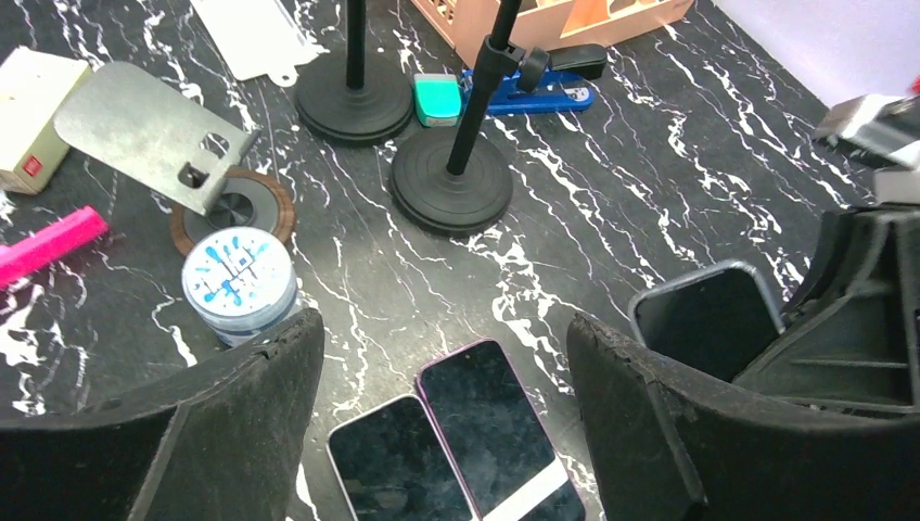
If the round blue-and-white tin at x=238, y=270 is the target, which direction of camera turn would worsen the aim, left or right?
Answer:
right
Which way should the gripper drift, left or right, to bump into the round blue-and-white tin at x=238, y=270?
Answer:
left
